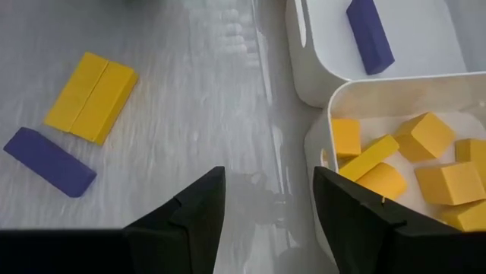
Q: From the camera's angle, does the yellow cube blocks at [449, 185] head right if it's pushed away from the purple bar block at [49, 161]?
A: yes
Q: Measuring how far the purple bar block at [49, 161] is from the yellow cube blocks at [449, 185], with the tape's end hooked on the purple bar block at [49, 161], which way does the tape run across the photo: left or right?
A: right
